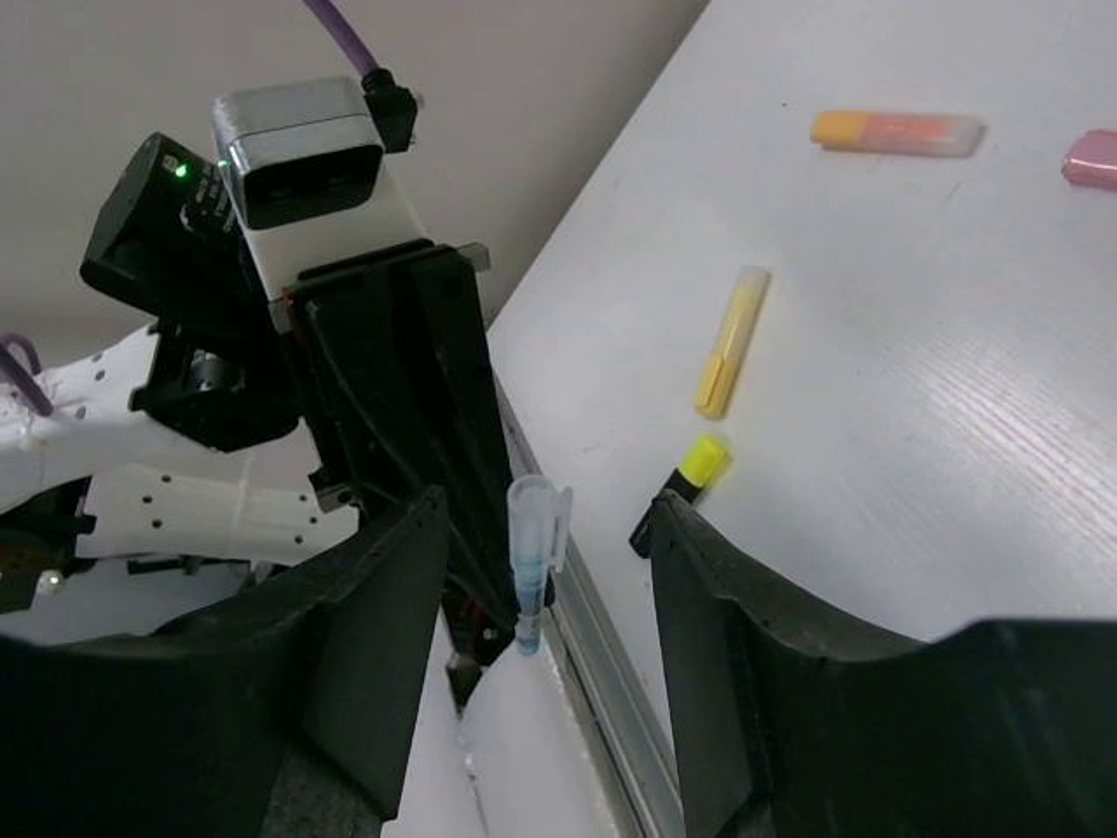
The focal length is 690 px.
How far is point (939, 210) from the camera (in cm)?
42.2
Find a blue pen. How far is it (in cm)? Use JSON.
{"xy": [536, 505], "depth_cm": 15.9}
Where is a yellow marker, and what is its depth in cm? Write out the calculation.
Position in the image: (742, 309)
Opposite edges: (705, 415), (756, 268)
Size in pixels = sqrt((756 - 705)^2 + (415 - 268)^2) = 156 px
Physical size: about 11.9 cm
Depth = focal length * physical size / size in pixels = 690 * 11.9 / 156 = 52.6 cm
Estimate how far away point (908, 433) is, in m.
0.40
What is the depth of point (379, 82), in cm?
20.6
